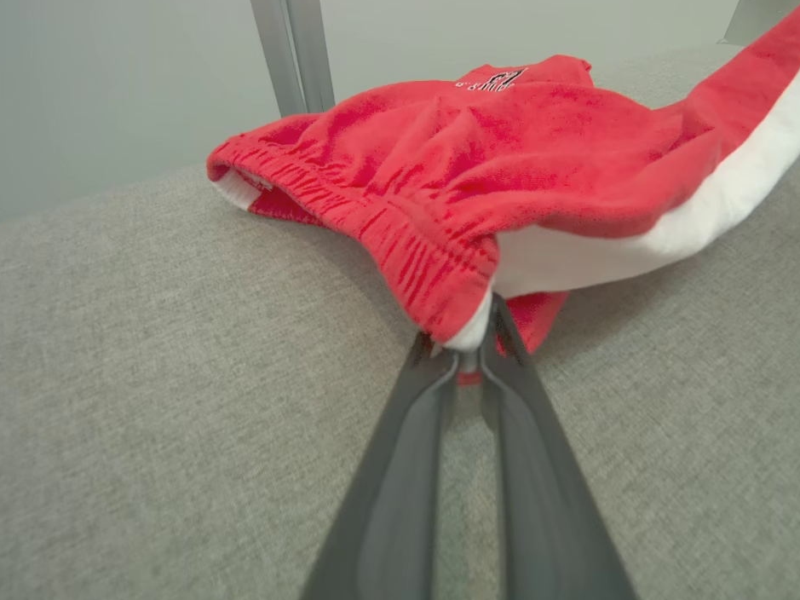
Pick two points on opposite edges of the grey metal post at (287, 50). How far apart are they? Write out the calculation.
True size ≈ 7.5 cm
Edge pixels: (264, 54), (325, 44)
Apparent size = √((325 − 264)² + (54 − 44)²) = 62 px
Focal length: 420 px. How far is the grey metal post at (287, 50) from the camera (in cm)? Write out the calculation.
Distance = focal length × true size / apparent size = 420 × 7.5 / 62 = 50.8 cm
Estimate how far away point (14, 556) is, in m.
0.102
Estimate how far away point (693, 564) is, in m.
0.109
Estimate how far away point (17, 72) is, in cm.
37.5
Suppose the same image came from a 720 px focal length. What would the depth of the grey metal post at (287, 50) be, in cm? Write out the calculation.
Distance = focal length × true size / apparent size = 720 × 7.5 / 62 = 87.1 cm
